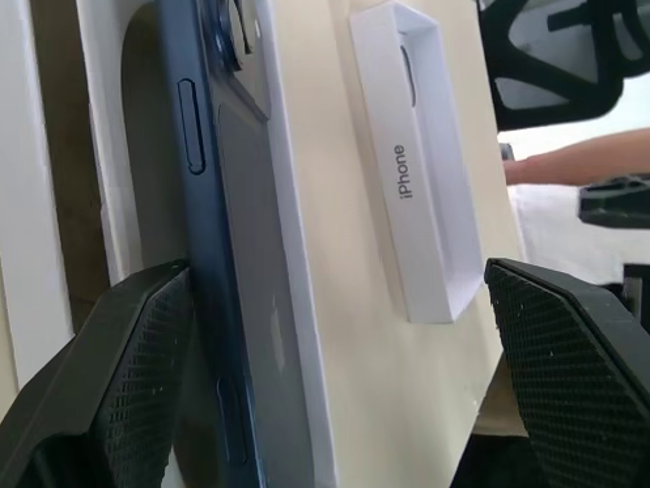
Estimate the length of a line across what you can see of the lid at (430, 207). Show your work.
Physical span: about 18.0 cm
Opposite edges: (390, 2), (452, 320)
Apparent span = sqrt((452 - 390)^2 + (320 - 2)^2) = 324 px
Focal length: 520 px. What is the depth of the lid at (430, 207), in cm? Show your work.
Distance from the camera = focal length * physical span / apparent span = 520 * 18.0 / 324 = 28.9 cm
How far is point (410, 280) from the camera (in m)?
0.299
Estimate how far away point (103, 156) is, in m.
0.101
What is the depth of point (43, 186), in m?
0.109
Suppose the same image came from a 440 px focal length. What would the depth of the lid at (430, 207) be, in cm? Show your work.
Distance from the camera = focal length * physical span / apparent span = 440 * 18.0 / 324 = 24.4 cm
